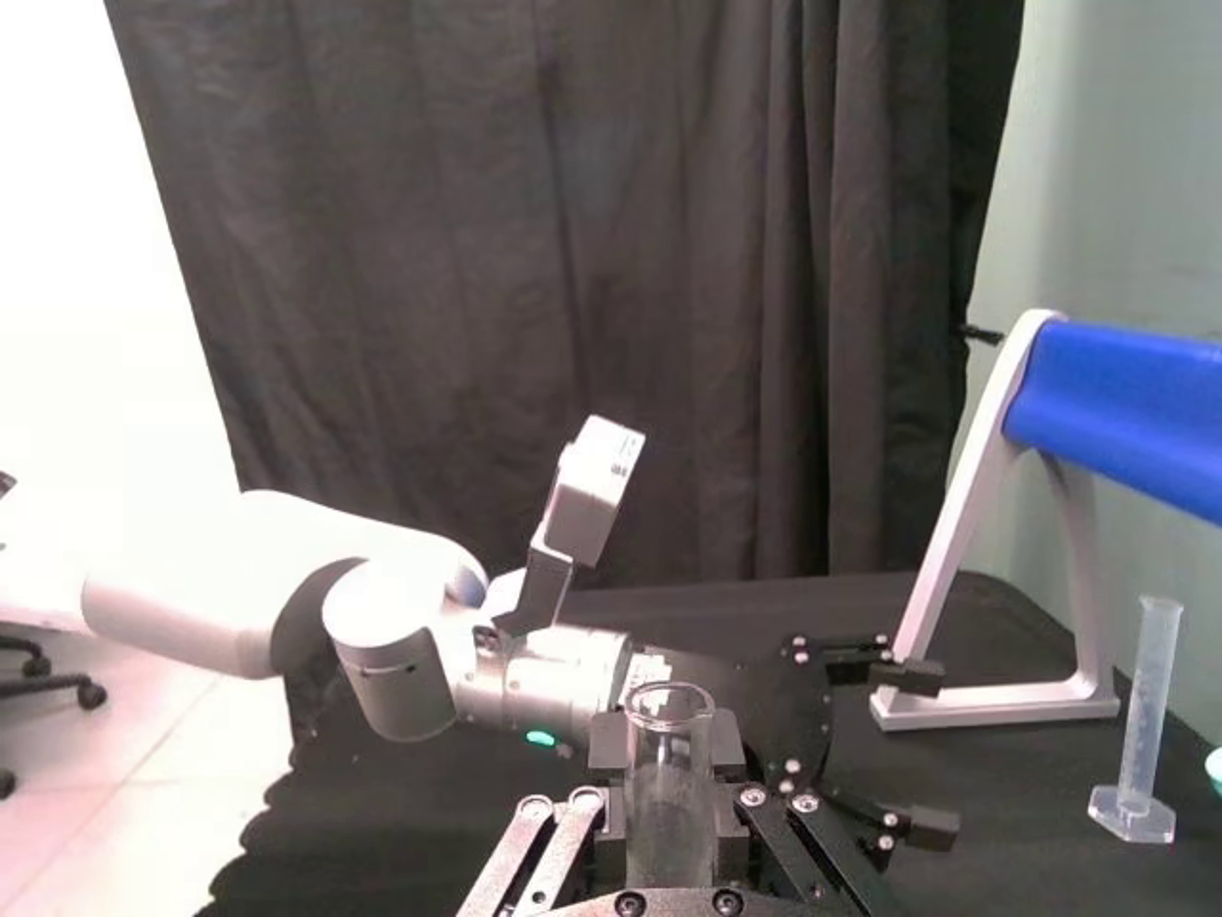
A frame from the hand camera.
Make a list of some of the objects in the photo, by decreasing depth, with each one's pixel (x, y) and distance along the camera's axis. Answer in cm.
- black office chair: [37, 677], 190.1 cm
- black curtain: [419, 243], 116.9 cm
- clear graduated cylinder: [1129, 809], 41.7 cm
- clear graduated cylinder: [669, 780], 12.8 cm

